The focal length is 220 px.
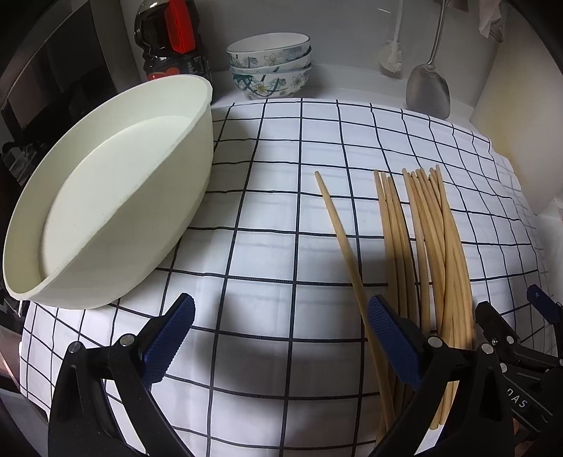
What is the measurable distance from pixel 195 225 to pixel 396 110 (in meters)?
0.289

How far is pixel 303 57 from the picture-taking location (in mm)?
207

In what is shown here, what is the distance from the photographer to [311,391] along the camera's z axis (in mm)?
106

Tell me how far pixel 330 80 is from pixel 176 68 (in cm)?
25.8

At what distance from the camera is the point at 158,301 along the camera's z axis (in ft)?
0.442

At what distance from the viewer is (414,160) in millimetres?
209

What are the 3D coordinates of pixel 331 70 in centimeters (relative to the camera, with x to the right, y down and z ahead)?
(8.8, -28.9, 29.1)

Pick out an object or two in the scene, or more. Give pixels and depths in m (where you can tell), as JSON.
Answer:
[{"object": "large cream oval basin", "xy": [105, 211]}, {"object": "single stray stick", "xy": [346, 252], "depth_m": 0.153}]

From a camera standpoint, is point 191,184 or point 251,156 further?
point 251,156

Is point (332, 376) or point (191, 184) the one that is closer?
point (332, 376)

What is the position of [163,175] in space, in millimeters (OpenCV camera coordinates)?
(-62, -31, 98)

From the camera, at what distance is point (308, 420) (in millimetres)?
95

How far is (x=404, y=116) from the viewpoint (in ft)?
0.753

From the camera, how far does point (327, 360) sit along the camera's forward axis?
0.381 feet

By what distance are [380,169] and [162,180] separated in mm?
196

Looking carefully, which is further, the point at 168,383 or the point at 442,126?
the point at 442,126

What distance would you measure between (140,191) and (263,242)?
94mm

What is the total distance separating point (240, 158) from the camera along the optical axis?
207mm
